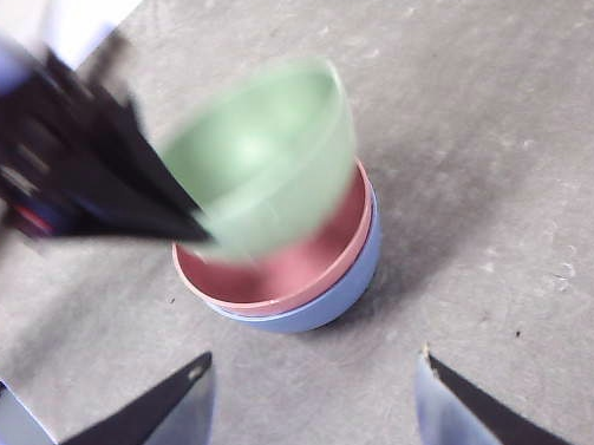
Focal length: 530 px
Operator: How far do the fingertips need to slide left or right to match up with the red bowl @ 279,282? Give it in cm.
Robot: 3.0 cm to the left
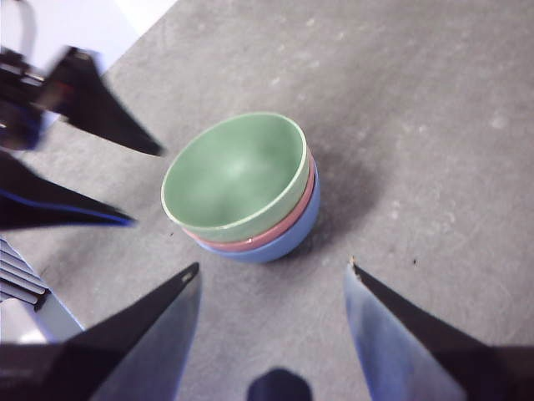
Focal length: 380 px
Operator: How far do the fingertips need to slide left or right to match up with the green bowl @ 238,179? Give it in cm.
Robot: 4.2 cm to the left
